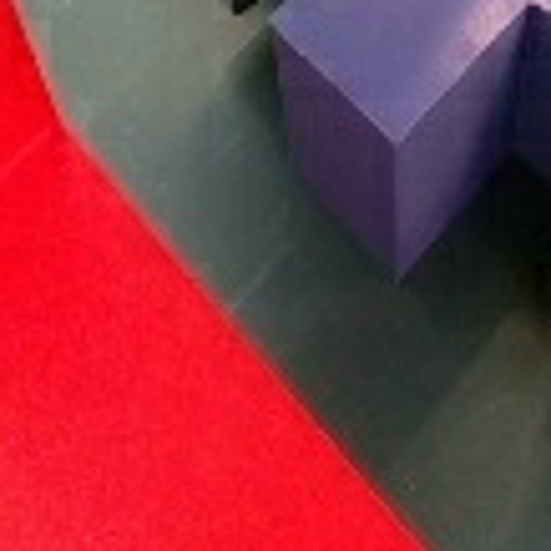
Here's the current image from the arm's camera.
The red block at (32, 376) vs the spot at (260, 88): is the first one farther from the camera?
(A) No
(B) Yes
A
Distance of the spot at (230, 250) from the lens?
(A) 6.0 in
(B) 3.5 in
A
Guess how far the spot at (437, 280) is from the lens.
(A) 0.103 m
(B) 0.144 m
B
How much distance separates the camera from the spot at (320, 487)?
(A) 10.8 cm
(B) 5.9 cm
B
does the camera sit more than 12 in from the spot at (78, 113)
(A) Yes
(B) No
B
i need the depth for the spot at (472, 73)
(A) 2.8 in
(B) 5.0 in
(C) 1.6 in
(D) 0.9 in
B
